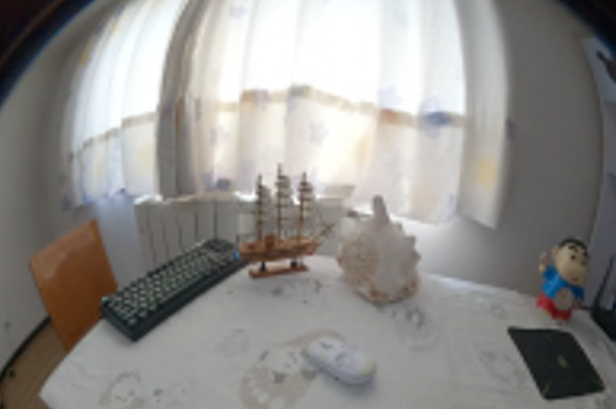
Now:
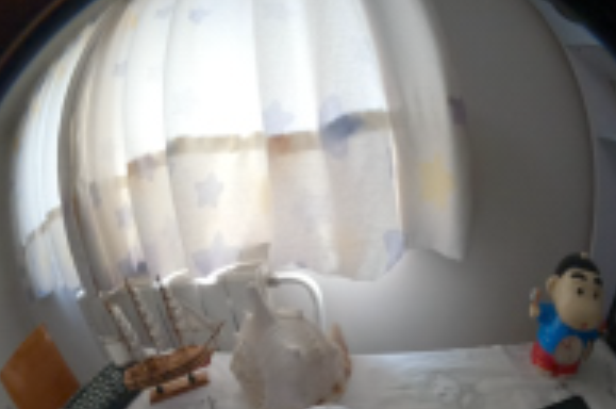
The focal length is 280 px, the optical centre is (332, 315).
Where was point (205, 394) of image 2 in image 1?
[307, 276]
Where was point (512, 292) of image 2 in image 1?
[523, 267]
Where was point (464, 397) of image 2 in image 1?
[496, 310]
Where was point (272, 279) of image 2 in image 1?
[353, 212]
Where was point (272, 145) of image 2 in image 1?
[383, 115]
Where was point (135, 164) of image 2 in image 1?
[253, 94]
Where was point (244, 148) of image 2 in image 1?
[350, 110]
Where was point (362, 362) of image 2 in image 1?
[425, 276]
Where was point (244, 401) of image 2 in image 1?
[343, 283]
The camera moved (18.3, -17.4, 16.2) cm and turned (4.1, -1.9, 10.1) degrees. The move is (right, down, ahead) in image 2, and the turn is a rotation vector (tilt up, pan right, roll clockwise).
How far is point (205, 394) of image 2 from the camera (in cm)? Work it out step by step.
Same point in image 1: (307, 276)
Lens distortion: too large to triangulate
Depth by eye ≈ 45.3 cm
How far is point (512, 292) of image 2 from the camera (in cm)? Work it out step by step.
Same point in image 1: (523, 267)
Lens distortion: too large to triangulate
Depth by eye ≈ 67.4 cm
